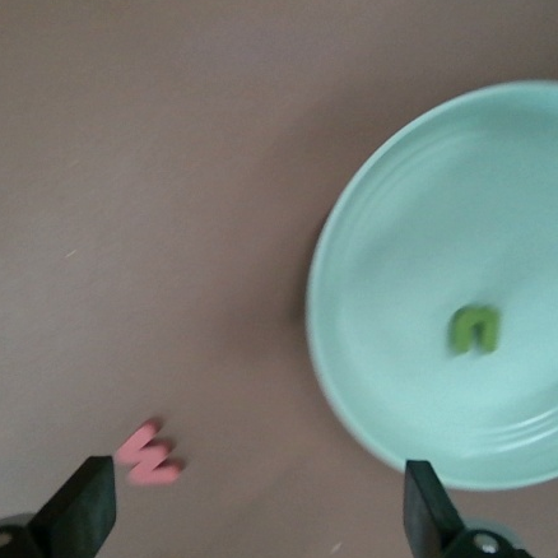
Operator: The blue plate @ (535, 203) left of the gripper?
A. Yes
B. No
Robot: B
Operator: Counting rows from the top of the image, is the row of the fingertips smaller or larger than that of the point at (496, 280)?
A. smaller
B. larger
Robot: B
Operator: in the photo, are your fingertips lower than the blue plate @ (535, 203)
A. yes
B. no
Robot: A
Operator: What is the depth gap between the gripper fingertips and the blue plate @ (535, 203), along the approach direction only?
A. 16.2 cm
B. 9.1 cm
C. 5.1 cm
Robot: B
